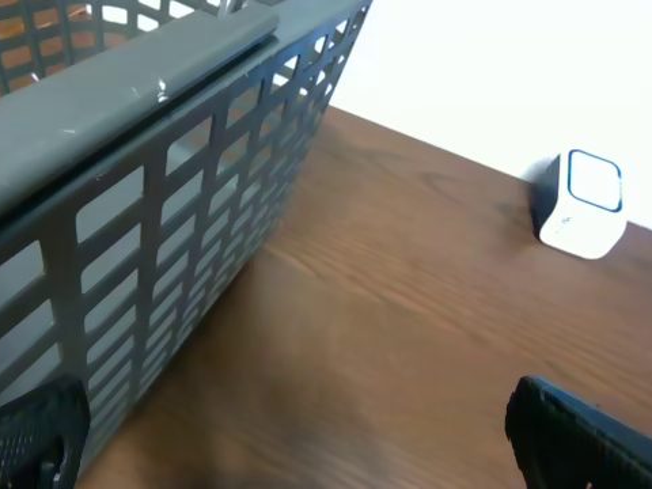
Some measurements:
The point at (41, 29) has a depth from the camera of 13.9 in.
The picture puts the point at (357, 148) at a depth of 23.9 in.
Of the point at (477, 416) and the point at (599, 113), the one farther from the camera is the point at (599, 113).
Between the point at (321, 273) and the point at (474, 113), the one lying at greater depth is the point at (474, 113).
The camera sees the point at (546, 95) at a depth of 23.6 in.
